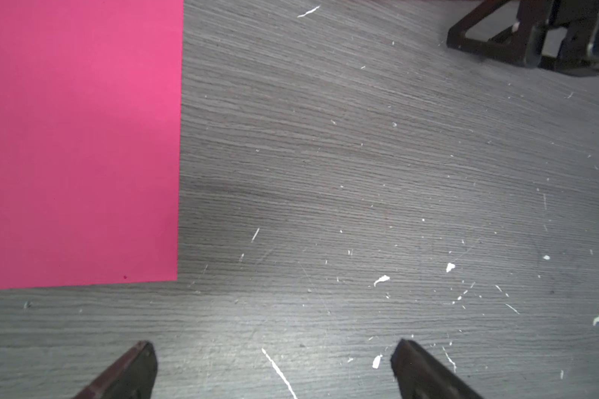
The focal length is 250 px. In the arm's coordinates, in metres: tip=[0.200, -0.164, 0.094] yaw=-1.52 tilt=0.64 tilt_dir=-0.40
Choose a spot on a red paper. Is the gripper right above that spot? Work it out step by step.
Red paper: at (41, 82)
Going straight down, the gripper lands at: (233, 306)
Offset right in the image ≈ -0.114 m
Offset up in the image ≈ 0.129 m
Image right, in the arm's axes = (cos(yaw), sin(yaw)) = (cos(-1.52), sin(-1.52)) = (0.051, -0.999)
Image up, in the arm's axes = (-sin(yaw), cos(yaw)) = (0.999, 0.051)
Move = offset right × image right + offset up × image up = -0.114 × (0.051, -0.999) + 0.129 × (0.999, 0.051) = (0.123, 0.120) m
Goal = tip + move = (0.200, -0.164) + (0.123, 0.120) = (0.323, -0.044) m
Length of the move = √(0.123² + 0.120²) = 0.172 m
Lined up (within 0.02 m)? 0.172 ≥ 0.02, so no
